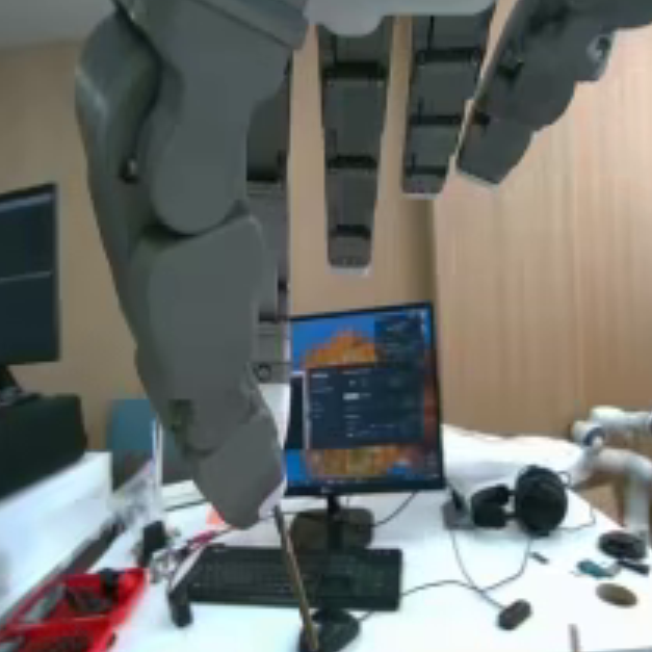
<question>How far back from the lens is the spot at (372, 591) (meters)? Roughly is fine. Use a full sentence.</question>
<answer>The estimated depth of the spot at (372, 591) from the camera is 0.77 m.</answer>
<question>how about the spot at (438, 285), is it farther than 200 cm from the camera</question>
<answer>Yes</answer>
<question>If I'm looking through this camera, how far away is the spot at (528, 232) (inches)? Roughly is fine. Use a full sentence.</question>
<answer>The estimated depth of the spot at (528, 232) from the camera is 99 in.</answer>
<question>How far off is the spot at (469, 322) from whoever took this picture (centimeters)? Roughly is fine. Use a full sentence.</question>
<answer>From the lens, the spot at (469, 322) is about 250 cm away.</answer>
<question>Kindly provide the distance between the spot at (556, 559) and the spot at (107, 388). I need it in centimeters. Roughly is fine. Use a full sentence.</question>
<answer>The actual distance between the spot at (556, 559) and the spot at (107, 388) is close to 259 cm.</answer>
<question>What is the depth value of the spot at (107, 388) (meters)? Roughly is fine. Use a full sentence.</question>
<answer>The camera is separated from the spot at (107, 388) by 2.67 m.</answer>
